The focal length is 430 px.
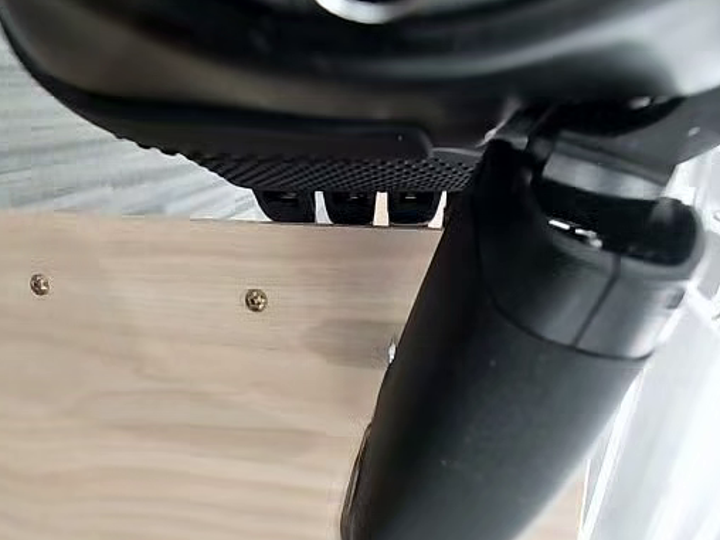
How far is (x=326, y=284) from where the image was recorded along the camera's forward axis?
136mm

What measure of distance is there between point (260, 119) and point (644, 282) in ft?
0.17

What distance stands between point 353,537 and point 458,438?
0.122ft

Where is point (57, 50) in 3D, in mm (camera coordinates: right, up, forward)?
(-36, 26, 54)

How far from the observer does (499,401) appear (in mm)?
62

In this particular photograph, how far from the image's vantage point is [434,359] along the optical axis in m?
0.07

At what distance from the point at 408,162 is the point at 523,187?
2.5 cm

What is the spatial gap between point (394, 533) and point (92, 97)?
0.273 feet

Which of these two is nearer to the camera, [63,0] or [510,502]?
[63,0]

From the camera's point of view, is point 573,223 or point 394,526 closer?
point 573,223

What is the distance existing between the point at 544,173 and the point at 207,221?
0.394 feet

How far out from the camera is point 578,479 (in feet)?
0.41

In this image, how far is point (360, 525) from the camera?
0.08 meters

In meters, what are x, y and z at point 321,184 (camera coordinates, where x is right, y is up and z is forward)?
(-0.009, 0.019, 0.096)

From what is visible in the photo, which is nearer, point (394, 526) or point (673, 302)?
point (673, 302)

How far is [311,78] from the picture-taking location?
49 mm

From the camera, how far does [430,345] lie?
0.07 meters

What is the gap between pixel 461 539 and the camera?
7.3 centimetres

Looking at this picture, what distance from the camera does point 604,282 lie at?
0.170 ft

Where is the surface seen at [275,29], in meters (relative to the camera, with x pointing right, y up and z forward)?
(-0.009, 0.025, 0.046)

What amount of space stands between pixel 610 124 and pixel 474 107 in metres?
0.02
